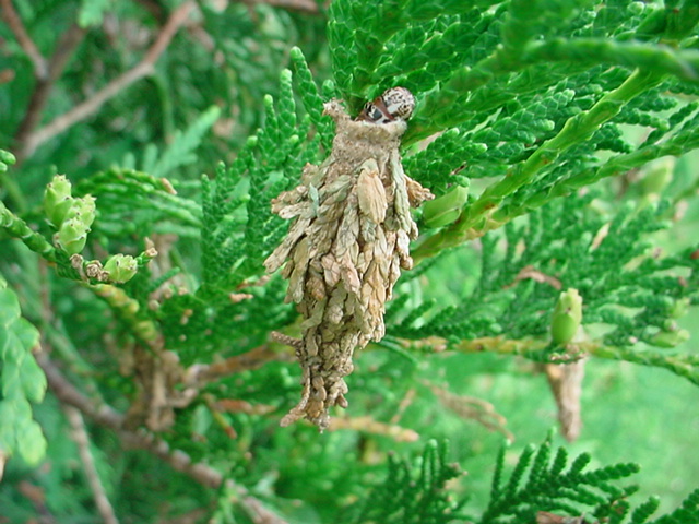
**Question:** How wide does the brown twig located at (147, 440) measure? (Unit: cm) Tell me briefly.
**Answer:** About 0.3cm, judging by the image.

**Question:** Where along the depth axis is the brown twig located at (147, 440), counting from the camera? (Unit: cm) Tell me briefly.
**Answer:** 17.8cm from the camera.

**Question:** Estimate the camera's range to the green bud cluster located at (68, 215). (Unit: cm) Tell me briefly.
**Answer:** About 11.7cm.

